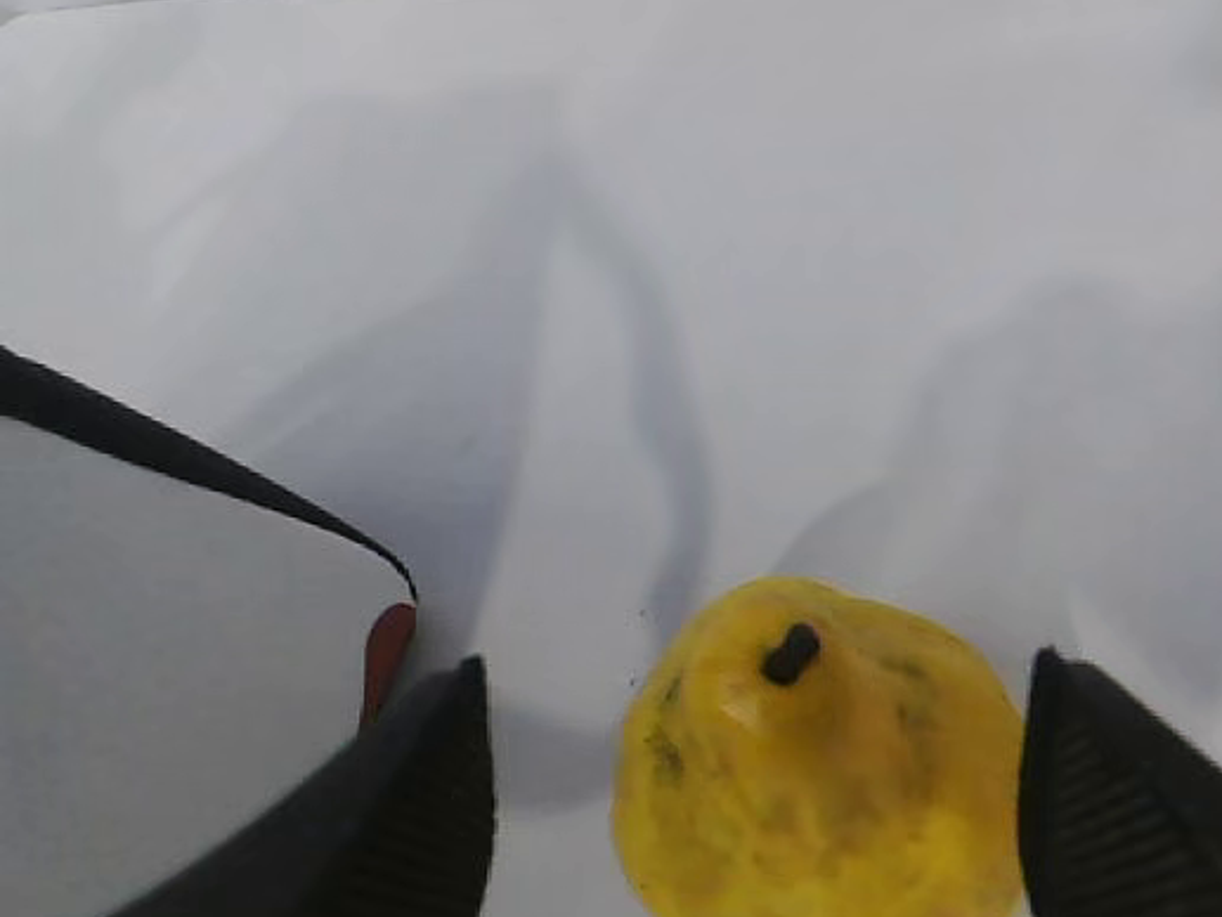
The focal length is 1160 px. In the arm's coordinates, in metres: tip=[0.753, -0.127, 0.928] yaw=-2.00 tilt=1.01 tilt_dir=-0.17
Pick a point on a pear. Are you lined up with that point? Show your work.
Pear: pixel (816, 783)
Going straight down, the gripper lands at: (900, 854)
Gap right in the picture ≈ -0.007 m
Gap up in the picture ≈ 0.007 m
Picture right, in the arm's axes = (cos(yaw), sin(yaw)) = (cos(-2.00), sin(-2.00)) = (-0.416, -0.909)
Picture up, in the arm's axes = (-sin(yaw), cos(yaw)) = (0.909, -0.416)
Move = gap right × picture right + gap up × picture up = -0.007 × (-0.416, -0.909) + 0.007 × (0.909, -0.416) = (0.009, 0.003) m
New position = tip + move = (0.753, -0.127) + (0.009, 0.003) = (0.762, -0.124) m
Length of the move = √(0.009² + 0.003²) = 0.009 m
Lined up (within 0.02 m)? 0.009 < 0.02, so yes
